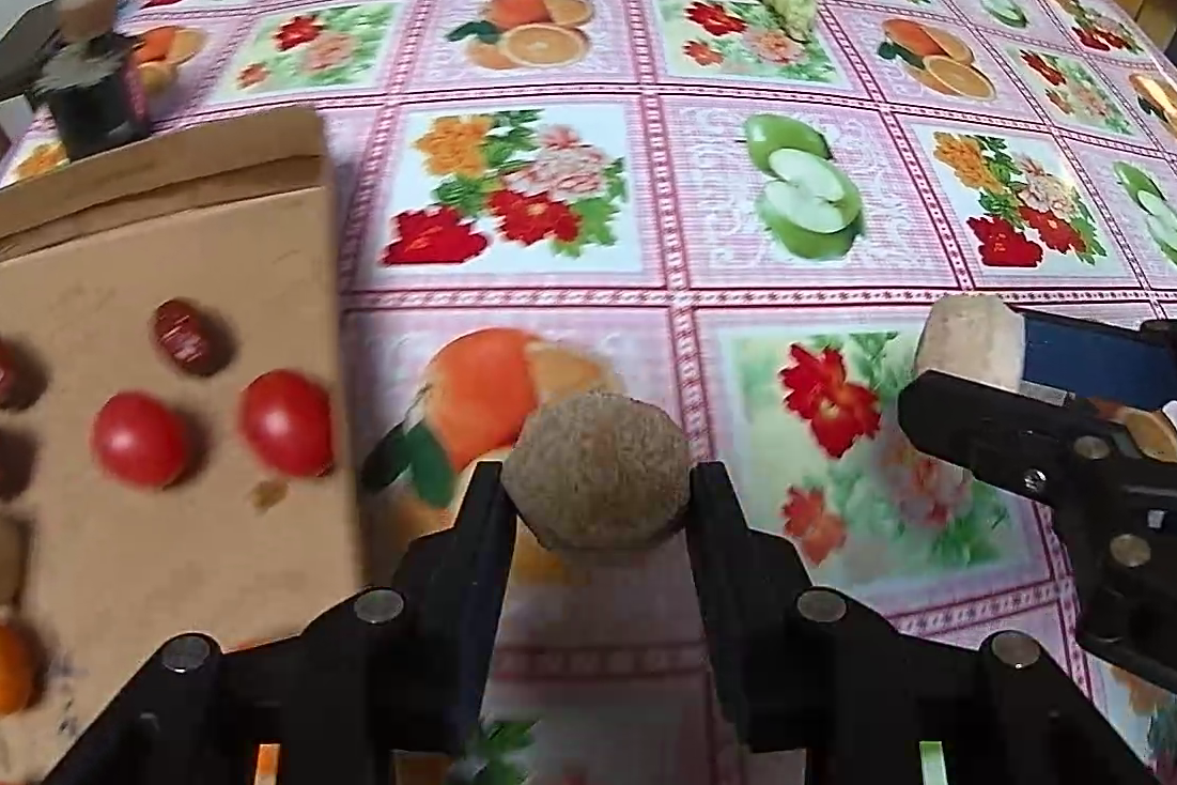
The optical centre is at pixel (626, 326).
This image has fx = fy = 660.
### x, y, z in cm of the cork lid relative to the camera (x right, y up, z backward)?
(-23.9, 14.1, -21.5)

